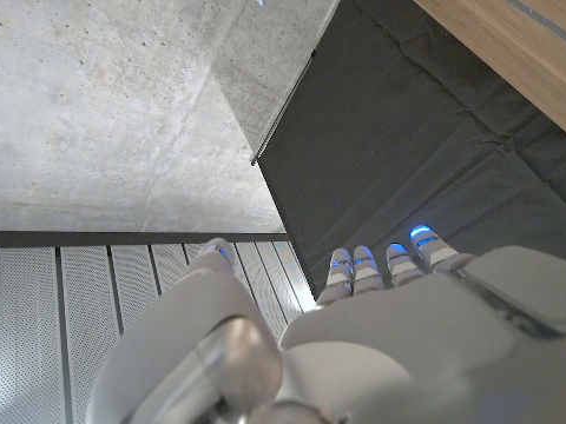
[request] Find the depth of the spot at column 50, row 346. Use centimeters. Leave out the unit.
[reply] 101.2
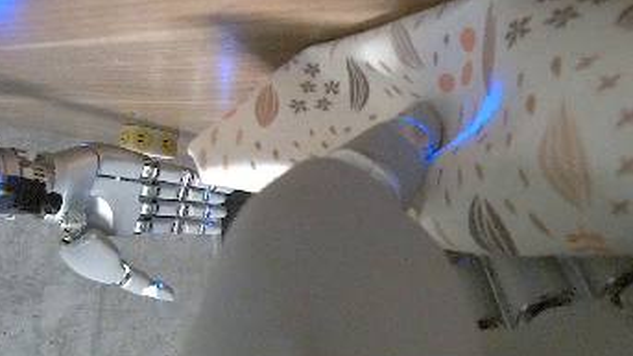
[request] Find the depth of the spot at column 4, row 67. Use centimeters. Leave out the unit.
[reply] 37.5
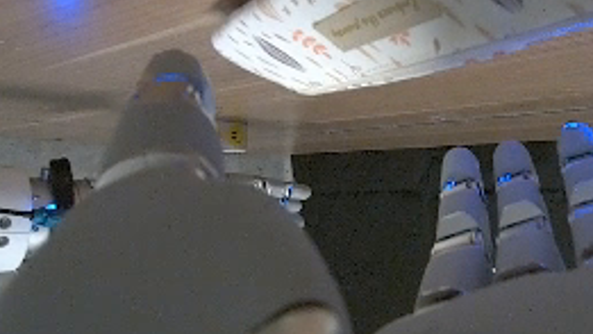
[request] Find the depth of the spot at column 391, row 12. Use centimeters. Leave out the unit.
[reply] 13.7
